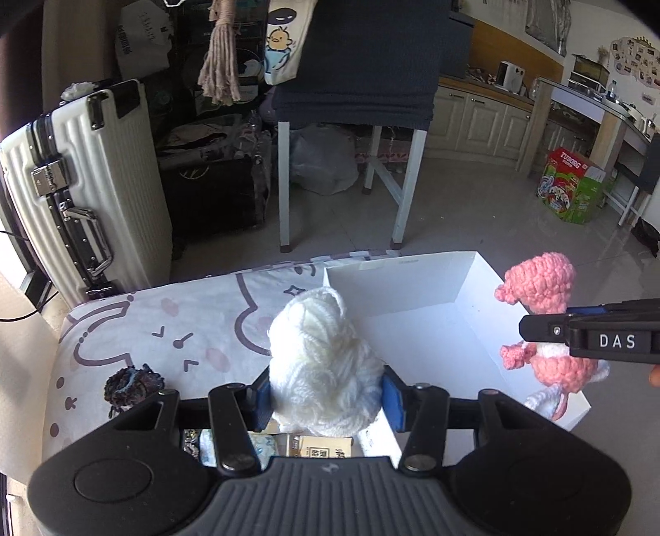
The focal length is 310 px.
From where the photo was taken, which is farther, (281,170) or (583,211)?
(583,211)

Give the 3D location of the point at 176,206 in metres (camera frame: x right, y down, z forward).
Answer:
(-0.433, -0.269, 0.768)

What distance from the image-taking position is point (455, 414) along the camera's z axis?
90mm

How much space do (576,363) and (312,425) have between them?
165 mm

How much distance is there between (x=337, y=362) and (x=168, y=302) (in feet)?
1.475

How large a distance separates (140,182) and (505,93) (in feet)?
6.337

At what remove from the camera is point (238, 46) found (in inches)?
36.42

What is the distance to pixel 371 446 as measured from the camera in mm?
303

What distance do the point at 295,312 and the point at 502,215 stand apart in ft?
4.466

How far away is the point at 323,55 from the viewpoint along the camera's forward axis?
47.3cm

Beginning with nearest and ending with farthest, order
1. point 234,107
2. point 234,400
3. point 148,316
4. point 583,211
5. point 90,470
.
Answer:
point 90,470 → point 234,400 → point 148,316 → point 234,107 → point 583,211

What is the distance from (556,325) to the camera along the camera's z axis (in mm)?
151

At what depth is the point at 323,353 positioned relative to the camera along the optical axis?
0.119m

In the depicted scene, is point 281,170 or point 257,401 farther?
point 281,170

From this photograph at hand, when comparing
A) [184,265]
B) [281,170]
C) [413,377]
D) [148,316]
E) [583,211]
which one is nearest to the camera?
[413,377]

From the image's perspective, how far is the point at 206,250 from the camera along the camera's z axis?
0.849 meters

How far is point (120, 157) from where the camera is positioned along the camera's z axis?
38.9 centimetres

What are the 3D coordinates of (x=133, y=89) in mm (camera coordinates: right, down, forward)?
(-398, -432, 419)

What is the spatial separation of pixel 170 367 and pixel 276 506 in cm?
42.0

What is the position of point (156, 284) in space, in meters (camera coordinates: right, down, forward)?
(-0.361, -0.036, 0.575)

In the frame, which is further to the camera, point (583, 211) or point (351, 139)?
point (583, 211)

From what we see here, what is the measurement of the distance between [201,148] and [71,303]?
1.750 ft

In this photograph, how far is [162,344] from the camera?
426 mm
